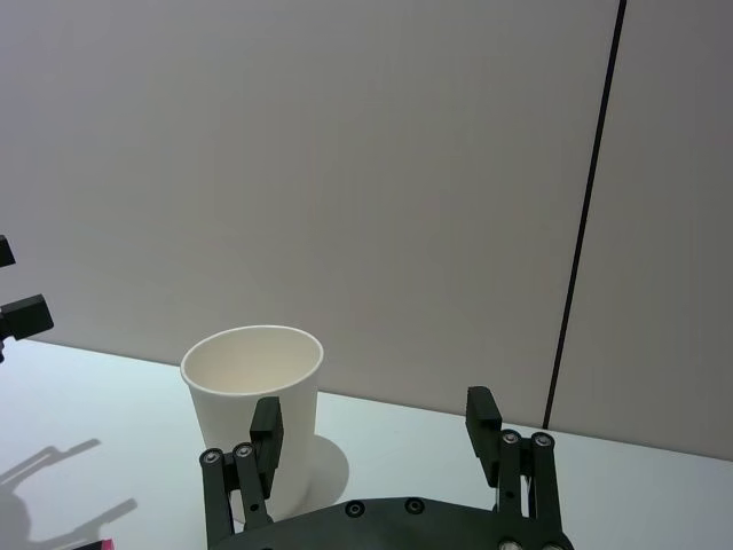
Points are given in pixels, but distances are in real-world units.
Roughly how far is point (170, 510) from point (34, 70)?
1.327 feet

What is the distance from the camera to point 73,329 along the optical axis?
511mm

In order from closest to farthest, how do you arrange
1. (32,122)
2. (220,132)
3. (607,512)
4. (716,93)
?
(716,93) < (607,512) < (220,132) < (32,122)

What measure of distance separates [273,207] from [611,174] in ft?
0.88

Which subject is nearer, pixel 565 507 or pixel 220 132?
pixel 565 507

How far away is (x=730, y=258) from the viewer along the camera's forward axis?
31.1 centimetres

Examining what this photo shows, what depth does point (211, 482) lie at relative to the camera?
0.12 meters

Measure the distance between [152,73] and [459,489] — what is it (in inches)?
16.60

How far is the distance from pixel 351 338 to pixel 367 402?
68mm

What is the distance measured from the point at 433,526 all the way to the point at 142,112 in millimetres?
420

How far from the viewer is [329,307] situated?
0.42 m

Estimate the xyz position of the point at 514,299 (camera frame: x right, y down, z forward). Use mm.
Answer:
(123, 20, 366)

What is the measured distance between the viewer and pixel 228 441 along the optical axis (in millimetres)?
269

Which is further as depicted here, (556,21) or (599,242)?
(599,242)

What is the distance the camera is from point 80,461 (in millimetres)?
361

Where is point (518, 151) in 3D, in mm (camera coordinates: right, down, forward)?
(113, -91, 329)

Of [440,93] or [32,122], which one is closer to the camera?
[440,93]

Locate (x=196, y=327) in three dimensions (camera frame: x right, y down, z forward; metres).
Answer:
(-0.173, 0.053, 0.465)

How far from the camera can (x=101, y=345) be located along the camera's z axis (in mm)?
508

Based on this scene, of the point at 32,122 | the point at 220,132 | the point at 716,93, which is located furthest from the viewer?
the point at 32,122

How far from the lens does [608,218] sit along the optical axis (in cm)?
32.7

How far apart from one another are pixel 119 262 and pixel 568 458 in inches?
18.10

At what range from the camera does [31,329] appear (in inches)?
9.38
